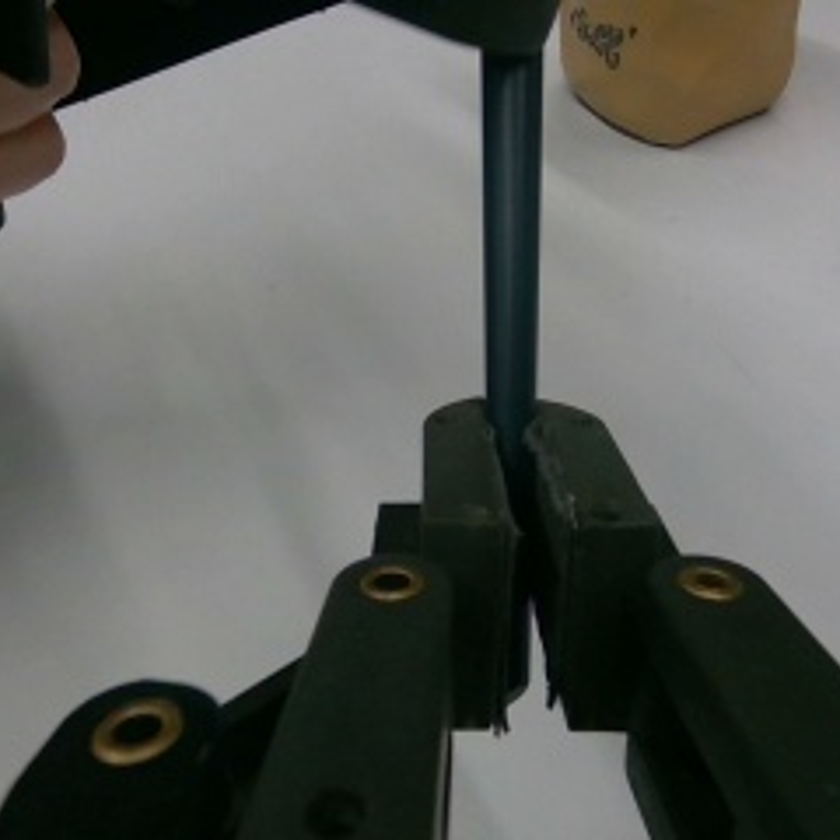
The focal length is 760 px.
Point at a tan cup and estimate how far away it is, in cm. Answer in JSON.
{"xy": [677, 64], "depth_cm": 23.9}
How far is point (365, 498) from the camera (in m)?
0.184
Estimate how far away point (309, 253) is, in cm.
25.4
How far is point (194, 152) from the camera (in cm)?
31.5
